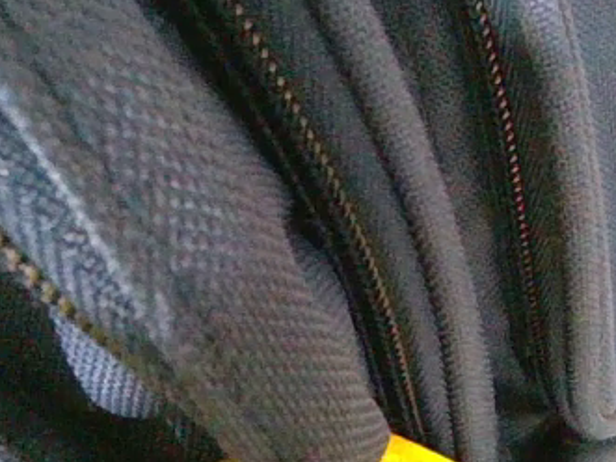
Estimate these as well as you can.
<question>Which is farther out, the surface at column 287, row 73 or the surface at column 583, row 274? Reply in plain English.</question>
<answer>The surface at column 583, row 274.</answer>
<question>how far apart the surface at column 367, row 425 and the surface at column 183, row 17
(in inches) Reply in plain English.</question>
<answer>Just about 1.8 inches.</answer>
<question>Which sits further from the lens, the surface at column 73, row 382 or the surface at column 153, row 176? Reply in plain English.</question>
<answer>The surface at column 73, row 382 is the farther one.</answer>
